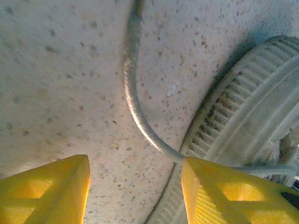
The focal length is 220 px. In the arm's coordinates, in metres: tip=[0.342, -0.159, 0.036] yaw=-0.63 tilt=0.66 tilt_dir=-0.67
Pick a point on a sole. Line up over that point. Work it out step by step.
Sole: at (247, 104)
Spot straight below the gripper: (104, 136)
Gap right in the picture: about 0.080 m
Gap up in the picture: about 0.003 m
Picture right, in the arm's axes = (cos(yaw), sin(yaw)) = (cos(-0.63), sin(-0.63)) = (0.808, -0.589)
Picture up, in the arm's axes = (-sin(yaw), cos(yaw)) = (0.589, 0.808)
Move = gap right * picture right + gap up * picture up = 0.080 * (0.808, -0.589) + 0.003 * (0.589, 0.808) = (0.066, -0.045) m
Target = tip + move = (0.342, -0.159) + (0.066, -0.045) = (0.408, -0.204) m
Length of the move = sqrt(0.066^2 + (-0.045)^2) = 0.080 m
Lined up already (within 0.02 m)? 0.080 >= 0.02, so no
